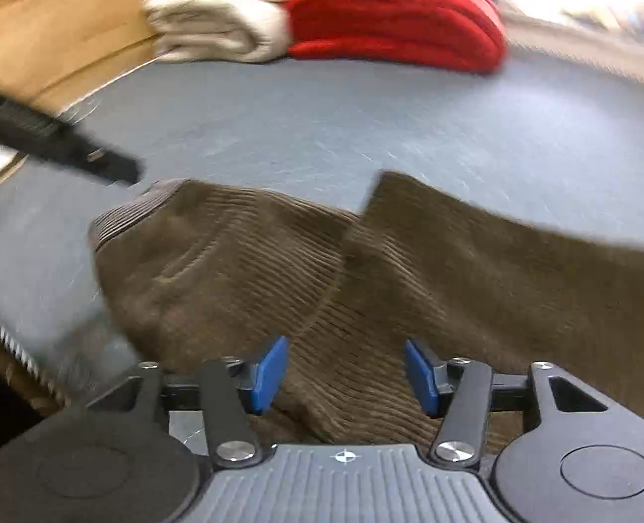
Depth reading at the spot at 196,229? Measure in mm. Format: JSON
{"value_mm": 314}
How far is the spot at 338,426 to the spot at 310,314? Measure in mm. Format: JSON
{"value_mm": 80}
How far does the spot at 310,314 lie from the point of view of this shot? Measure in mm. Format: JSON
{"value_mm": 249}
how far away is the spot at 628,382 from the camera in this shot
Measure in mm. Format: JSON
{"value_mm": 178}
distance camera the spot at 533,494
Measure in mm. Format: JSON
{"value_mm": 42}
